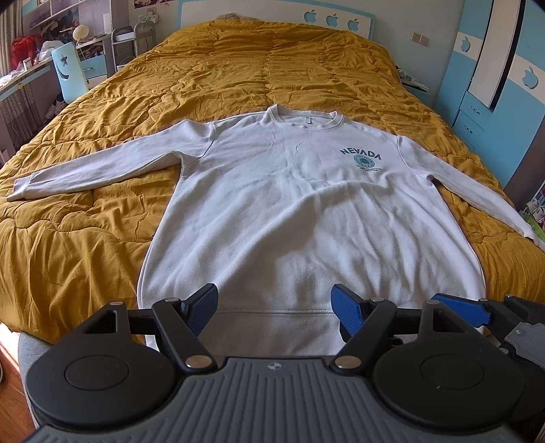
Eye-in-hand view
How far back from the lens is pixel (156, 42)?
Roughly 60 inches from the viewpoint.

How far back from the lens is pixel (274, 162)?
Roughly 19 inches from the viewpoint.

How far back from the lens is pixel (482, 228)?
Roughly 15 inches from the viewpoint.

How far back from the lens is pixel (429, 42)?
Roughly 58 inches from the viewpoint.

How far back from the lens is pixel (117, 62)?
Roughly 52 inches from the viewpoint.

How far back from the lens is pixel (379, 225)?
Roughly 14 inches from the viewpoint.

